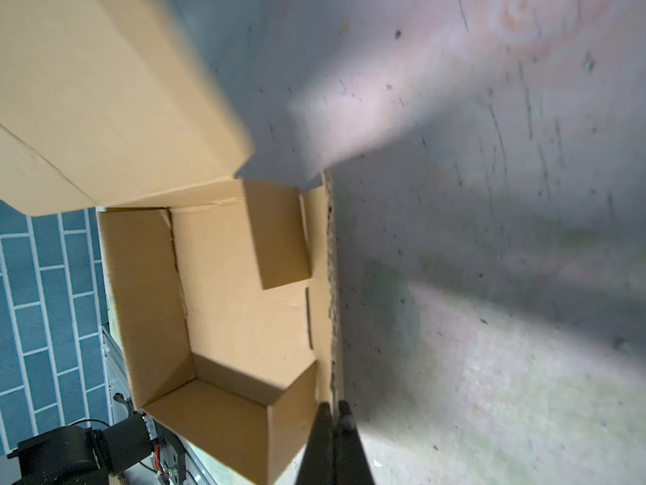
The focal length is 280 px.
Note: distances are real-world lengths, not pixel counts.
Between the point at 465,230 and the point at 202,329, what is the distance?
0.766ft

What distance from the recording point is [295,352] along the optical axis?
0.619 feet

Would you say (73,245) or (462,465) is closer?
(462,465)

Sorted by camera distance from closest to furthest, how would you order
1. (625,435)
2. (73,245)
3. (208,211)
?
(625,435) → (208,211) → (73,245)

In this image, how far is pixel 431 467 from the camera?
5.59 inches

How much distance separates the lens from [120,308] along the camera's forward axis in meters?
0.23

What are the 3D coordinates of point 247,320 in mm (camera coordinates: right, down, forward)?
(-58, 57, 216)

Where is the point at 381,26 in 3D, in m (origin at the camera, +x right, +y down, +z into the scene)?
(0.028, -0.096, 0.138)

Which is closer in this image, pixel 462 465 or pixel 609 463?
pixel 609 463

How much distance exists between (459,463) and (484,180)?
0.415ft

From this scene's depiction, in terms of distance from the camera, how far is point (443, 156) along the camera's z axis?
0.410ft

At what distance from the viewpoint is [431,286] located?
0.438 ft

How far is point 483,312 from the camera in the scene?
0.392ft

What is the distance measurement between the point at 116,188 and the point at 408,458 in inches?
8.55

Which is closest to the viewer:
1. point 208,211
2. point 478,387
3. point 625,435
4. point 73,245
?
point 625,435

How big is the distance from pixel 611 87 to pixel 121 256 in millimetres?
297

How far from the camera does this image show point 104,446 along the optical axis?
39.2 centimetres

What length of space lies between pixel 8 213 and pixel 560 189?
774 mm

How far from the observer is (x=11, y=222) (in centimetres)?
52.6

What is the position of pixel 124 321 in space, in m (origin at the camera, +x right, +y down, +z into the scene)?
(-0.162, 0.061, 0.233)

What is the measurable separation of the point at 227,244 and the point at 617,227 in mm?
210

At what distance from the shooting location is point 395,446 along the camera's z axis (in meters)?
0.16

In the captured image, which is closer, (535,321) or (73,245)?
(535,321)
